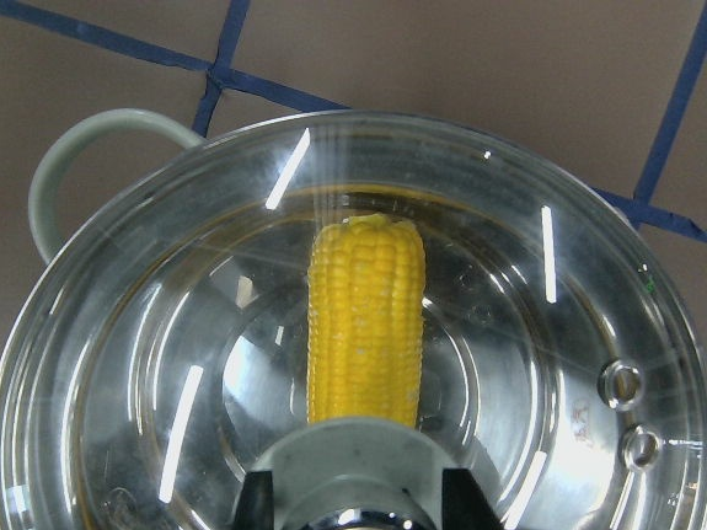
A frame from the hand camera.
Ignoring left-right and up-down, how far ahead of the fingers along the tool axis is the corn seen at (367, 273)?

About 2.8 inches.

